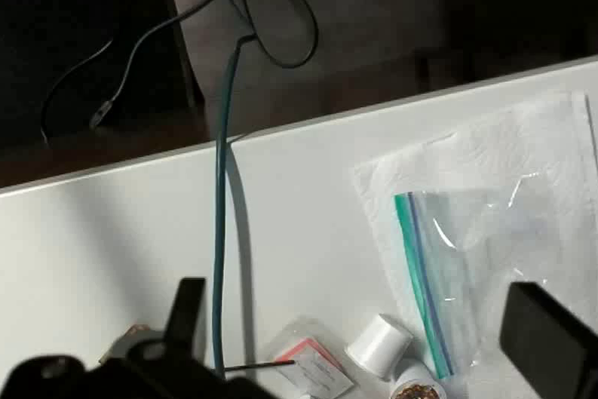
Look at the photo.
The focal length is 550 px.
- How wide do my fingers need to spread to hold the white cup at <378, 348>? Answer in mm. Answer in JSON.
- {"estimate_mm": 50}
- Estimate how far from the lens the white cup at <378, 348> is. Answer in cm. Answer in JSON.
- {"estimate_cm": 48.7}
